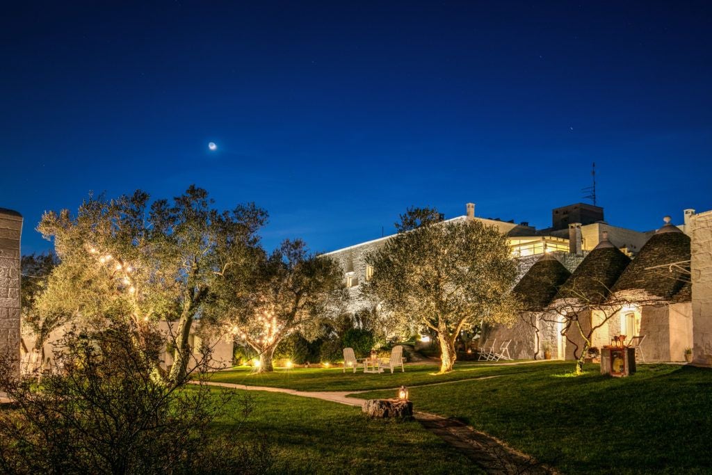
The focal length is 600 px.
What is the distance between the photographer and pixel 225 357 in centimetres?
3422

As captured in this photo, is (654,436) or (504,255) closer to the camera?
(654,436)

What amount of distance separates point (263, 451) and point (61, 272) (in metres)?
16.6

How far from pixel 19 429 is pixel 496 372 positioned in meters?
15.9

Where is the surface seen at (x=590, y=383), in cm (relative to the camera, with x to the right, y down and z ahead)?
(536, 333, 1366)

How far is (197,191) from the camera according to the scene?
17.8 m

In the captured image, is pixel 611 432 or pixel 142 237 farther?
pixel 142 237

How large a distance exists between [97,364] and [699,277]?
14.7 m

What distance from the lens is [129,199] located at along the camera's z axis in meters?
17.3

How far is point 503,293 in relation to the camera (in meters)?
22.5

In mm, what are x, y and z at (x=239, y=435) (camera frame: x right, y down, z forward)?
(-1831, 3116, 9406)

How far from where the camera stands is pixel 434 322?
77.7 ft

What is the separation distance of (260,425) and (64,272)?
1226cm

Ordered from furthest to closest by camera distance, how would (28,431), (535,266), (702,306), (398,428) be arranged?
(535,266) > (702,306) > (398,428) > (28,431)

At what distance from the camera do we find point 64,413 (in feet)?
16.5

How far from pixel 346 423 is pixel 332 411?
163 cm

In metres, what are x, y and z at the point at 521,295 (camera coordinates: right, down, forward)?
(6.82, 2.37, 24.59)

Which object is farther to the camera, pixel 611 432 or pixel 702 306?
pixel 702 306

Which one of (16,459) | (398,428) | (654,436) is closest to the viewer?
(16,459)

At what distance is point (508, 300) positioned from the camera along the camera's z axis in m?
22.3

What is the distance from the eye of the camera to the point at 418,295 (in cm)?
2173

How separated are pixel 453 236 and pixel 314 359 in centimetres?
1288

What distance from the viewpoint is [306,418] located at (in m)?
11.8
